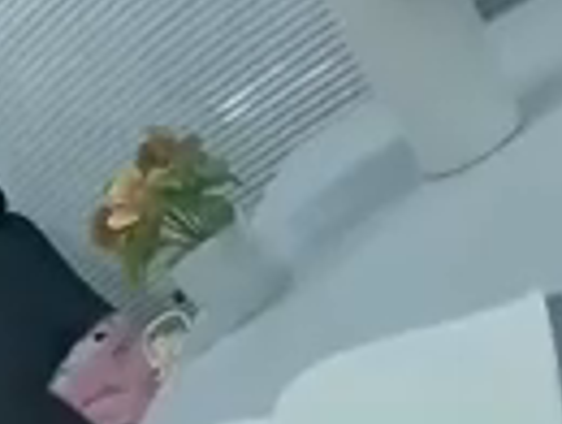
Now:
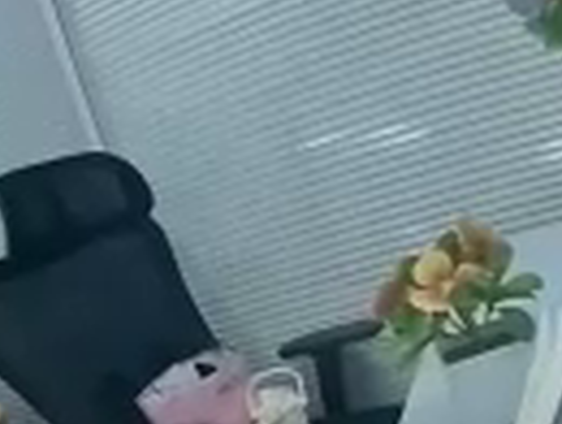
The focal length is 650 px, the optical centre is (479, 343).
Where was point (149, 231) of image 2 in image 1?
[15, 226]
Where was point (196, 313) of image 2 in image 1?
[85, 285]
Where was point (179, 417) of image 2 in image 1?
[88, 389]
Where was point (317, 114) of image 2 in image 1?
[133, 61]
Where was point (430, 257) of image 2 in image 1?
[126, 174]
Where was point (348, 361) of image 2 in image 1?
hidden
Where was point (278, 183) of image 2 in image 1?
[122, 141]
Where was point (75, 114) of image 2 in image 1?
out of view
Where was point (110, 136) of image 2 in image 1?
out of view
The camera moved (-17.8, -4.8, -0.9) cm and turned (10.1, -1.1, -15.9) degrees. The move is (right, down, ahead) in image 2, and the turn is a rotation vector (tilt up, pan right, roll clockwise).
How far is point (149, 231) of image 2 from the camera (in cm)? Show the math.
Match in image 1: (15, 226)
Lens distortion: too large to triangulate
Depth ≈ 128.6 cm
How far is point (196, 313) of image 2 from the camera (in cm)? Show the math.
Match in image 1: (85, 285)
Lens distortion: too large to triangulate
Depth ≈ 134.3 cm
